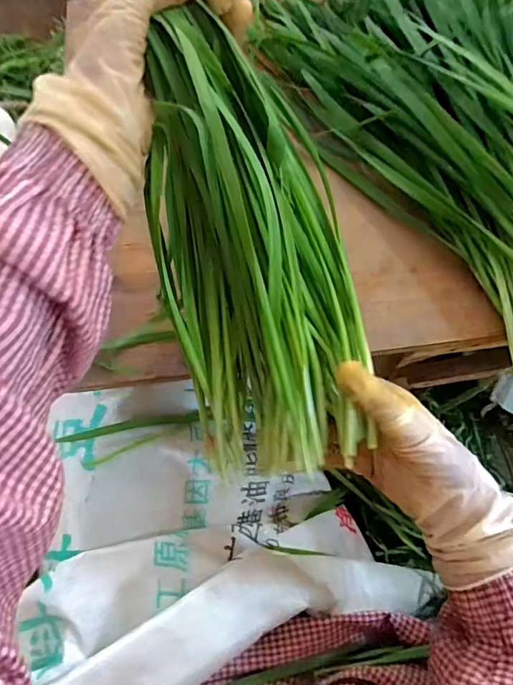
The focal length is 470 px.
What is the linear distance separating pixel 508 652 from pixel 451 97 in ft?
1.297

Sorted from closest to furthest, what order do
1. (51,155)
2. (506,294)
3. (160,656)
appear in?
1. (51,155)
2. (160,656)
3. (506,294)

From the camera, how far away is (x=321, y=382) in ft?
0.918

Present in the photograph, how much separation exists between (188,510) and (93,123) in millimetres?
316

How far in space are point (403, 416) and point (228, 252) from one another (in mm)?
138

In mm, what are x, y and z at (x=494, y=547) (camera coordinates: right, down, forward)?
(128, 110, 254)

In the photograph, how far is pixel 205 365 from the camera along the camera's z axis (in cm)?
30.2

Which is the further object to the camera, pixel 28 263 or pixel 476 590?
pixel 476 590

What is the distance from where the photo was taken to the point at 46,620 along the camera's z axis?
36.2cm

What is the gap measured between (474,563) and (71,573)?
0.942ft

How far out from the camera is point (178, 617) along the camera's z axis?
332mm

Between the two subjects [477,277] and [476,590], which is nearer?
[476,590]

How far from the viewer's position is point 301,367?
26.5 cm

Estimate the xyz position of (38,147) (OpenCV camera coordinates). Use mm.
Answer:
(-105, -94, 224)

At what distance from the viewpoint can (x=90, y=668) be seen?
309mm

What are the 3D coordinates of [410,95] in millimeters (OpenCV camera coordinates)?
(129, -207, 394)

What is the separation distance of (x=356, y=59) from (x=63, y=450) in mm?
434

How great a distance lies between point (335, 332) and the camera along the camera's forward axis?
279 millimetres

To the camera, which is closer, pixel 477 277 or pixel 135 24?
pixel 135 24

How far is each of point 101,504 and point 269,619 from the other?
0.528 ft

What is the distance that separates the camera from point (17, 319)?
0.208 m

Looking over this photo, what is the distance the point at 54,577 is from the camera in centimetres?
36.6

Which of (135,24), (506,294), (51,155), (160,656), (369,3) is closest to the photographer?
(51,155)
